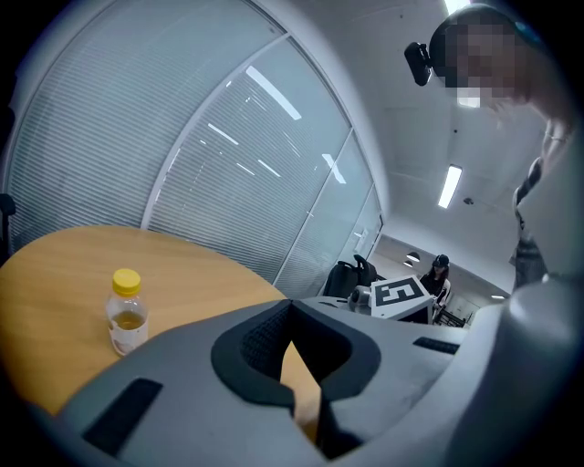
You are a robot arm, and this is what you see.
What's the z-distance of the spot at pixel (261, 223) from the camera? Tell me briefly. Around 1026 mm.
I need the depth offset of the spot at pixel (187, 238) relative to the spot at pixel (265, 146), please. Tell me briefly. About -110 mm.
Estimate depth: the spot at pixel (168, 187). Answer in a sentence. The camera is 558 mm from the spot at pixel (168, 187).
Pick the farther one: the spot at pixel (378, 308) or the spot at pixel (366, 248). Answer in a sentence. The spot at pixel (366, 248), it's more distant.
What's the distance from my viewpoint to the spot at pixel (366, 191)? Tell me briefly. Close to 2022 mm.
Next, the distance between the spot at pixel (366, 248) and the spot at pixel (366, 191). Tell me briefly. ~1704 mm
